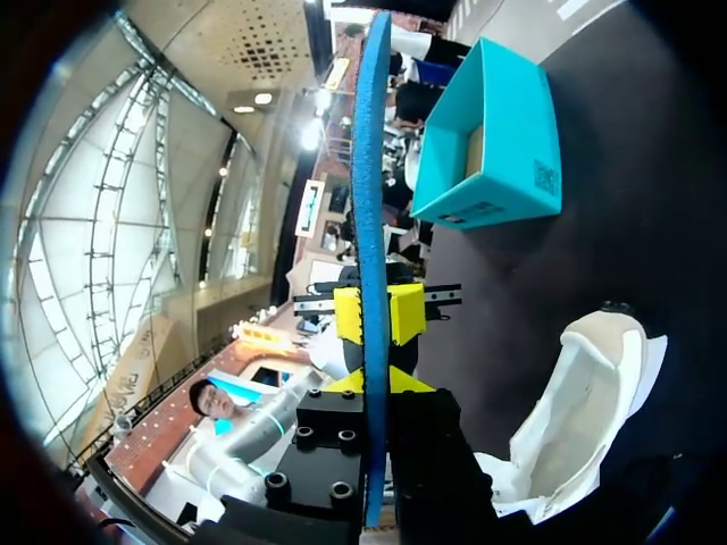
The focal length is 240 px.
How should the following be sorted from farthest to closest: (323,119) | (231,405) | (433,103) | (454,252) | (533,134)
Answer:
(323,119) > (433,103) > (231,405) > (454,252) > (533,134)

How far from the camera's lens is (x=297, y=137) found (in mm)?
5365

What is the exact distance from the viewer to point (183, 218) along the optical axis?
4.02m

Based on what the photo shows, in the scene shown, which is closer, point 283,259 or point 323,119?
point 323,119

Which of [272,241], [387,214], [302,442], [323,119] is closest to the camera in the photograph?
[302,442]

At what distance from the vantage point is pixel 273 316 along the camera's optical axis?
6517 millimetres

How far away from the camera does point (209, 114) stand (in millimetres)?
3664

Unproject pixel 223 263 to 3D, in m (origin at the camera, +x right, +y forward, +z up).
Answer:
(-4.285, 5.549, 0.423)

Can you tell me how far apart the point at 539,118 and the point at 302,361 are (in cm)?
519.1

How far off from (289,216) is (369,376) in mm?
7236

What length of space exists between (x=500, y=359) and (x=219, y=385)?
1510mm

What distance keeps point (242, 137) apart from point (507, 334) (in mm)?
7168

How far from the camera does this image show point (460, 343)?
505mm

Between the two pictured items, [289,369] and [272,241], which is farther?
[272,241]

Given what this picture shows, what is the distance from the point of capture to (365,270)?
0.221ft

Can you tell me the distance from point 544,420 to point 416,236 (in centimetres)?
202.4

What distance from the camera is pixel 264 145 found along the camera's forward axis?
5319 mm

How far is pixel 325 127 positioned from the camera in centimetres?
524.8

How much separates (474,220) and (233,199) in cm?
676.0

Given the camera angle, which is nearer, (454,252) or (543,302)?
(543,302)

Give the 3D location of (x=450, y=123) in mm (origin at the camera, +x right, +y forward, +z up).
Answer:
(193, 532, 427)

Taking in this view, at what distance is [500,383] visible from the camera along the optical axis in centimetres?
33.2

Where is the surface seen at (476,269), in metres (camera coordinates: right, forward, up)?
(0.212, 0.495, 0.021)
